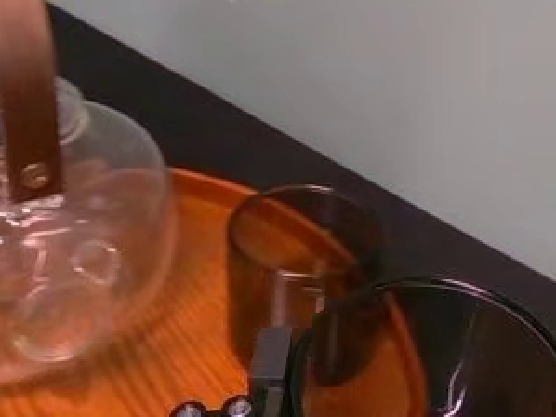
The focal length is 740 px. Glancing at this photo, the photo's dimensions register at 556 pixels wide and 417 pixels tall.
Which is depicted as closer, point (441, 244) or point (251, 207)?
point (251, 207)

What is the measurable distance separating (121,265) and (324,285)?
0.263 feet

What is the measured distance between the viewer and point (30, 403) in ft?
1.040

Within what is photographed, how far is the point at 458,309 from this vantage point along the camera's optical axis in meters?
0.191

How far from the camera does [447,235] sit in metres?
0.435

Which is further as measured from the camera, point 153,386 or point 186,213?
point 186,213

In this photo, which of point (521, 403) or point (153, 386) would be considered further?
point (153, 386)

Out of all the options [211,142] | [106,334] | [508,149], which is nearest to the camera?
[106,334]

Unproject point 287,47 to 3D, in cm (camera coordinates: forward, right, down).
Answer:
(51.9, 0.6, -11.4)

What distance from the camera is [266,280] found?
11.86 inches

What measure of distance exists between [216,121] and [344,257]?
24.2 centimetres

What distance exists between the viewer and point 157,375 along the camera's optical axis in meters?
0.330

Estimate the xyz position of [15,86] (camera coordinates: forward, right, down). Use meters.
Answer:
(0.256, -0.085, -0.041)

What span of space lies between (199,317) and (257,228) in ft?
0.187

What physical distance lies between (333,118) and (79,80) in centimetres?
22.1

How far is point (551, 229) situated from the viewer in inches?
15.69

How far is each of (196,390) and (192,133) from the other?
0.820 feet

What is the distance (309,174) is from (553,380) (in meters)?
0.328

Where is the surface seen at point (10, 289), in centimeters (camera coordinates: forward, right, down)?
(29.1, -9.6, 2.8)

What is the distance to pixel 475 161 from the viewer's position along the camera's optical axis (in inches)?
16.69

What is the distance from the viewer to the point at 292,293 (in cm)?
30.0

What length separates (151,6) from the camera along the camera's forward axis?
2.081 ft

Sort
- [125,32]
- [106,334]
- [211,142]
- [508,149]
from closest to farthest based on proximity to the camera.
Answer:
[106,334]
[508,149]
[211,142]
[125,32]
